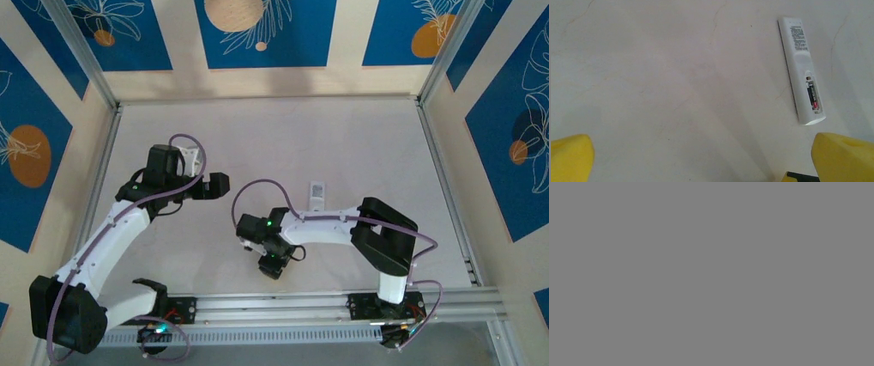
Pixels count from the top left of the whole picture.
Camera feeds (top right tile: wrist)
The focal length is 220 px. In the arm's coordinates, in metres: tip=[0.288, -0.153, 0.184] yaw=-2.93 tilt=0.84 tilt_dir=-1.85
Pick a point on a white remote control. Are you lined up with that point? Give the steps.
White remote control: pixel (802, 71)
Going straight down, the gripper lands at: (630, 132)
Error right in the image ≈ 0.263 m
Error up in the image ≈ 0.090 m
Image right, in the arm's axes = (cos(yaw), sin(yaw)) = (cos(-2.93), sin(-2.93)) = (-0.978, -0.210)
Image up, in the arm's axes = (-sin(yaw), cos(yaw)) = (0.210, -0.978)
Move = error right × image right + error up × image up = 0.263 × (-0.978, -0.210) + 0.090 × (0.210, -0.978) = (-0.238, -0.143) m
New position = tip + move = (0.288, -0.153) + (-0.238, -0.143) = (0.050, -0.296) m
Length of the move = √((-0.238)² + (-0.143)²) = 0.278 m
Lined up (within 0.02 m)? 0.278 ≥ 0.02, so no
